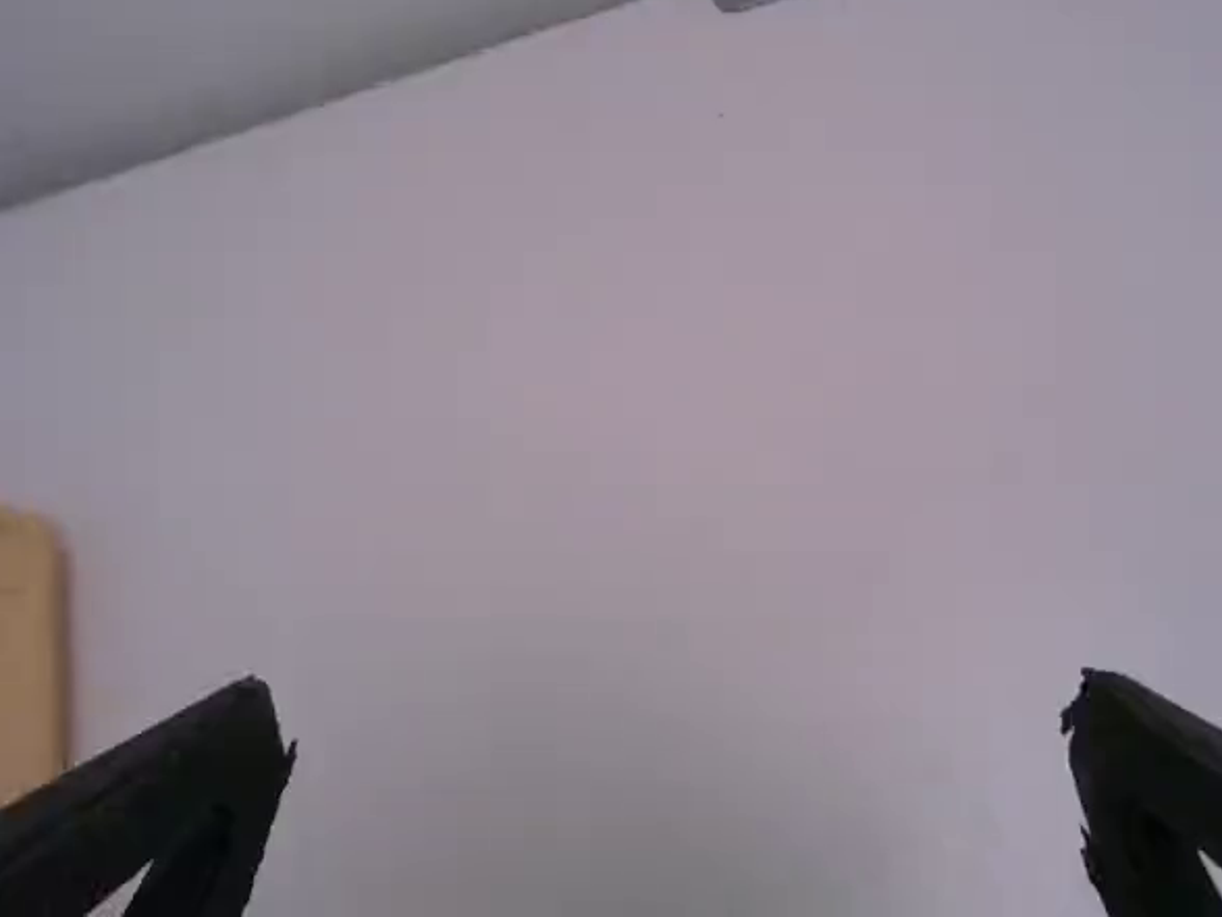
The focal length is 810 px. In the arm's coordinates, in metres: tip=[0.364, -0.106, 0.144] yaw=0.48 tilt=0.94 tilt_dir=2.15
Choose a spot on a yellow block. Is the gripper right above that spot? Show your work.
Yellow block: at (25, 564)
Where the gripper would land: (761, 796)
Gap right in the image ≈ -0.276 m
Gap up in the image ≈ 0.084 m
Image right, in the arm's axes = (cos(yaw), sin(yaw)) = (cos(0.48), sin(0.48)) = (0.887, 0.462)
Image up, in the arm's axes = (-sin(yaw), cos(yaw)) = (-0.462, 0.887)
Move = gap right · image right + gap up · image up = -0.276 · (0.887, 0.462) + 0.084 · (-0.462, 0.887) = (-0.284, -0.053) m
New position = tip + move = (0.364, -0.106) + (-0.284, -0.053) = (0.080, -0.159) m
Length of the move = √((-0.284)² + (-0.053)²) = 0.289 m
Lined up (within 0.02 m)? 0.289 ≥ 0.02, so no
